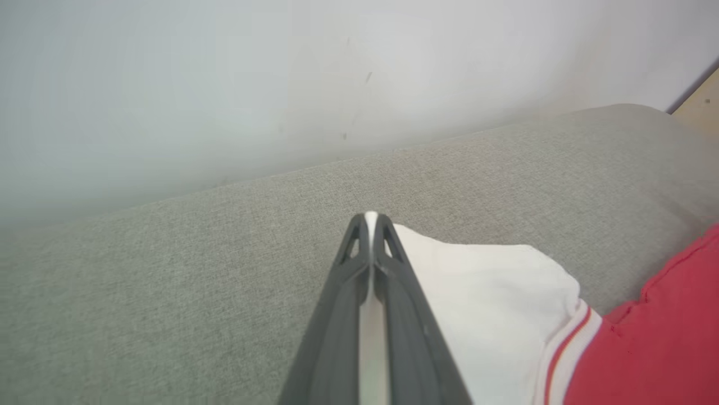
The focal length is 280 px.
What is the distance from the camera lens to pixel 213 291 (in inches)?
5.61

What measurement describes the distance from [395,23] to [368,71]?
0.195 feet

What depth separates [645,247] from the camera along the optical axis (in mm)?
228

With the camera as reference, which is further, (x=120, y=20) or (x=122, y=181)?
(x=122, y=181)

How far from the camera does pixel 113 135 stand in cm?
26.5

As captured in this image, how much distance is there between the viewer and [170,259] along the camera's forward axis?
152mm

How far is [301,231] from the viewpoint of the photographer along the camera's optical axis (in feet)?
0.59

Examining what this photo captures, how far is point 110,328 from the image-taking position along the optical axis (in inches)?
4.81

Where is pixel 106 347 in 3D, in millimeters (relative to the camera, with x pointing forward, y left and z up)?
(117, 114, -61)

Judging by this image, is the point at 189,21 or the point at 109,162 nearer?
the point at 189,21

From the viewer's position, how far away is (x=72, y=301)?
0.13 m

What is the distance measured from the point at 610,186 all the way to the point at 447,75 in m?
0.25

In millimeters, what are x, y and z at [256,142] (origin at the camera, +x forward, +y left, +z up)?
(335, 128, 89)

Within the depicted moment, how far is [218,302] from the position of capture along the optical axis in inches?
5.46

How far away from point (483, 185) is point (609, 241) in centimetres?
11.4

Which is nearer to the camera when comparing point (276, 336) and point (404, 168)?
point (276, 336)

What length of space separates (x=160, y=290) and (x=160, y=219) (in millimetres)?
57

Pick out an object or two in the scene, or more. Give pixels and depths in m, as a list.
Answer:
- pale wall (224,84): 0.277 m
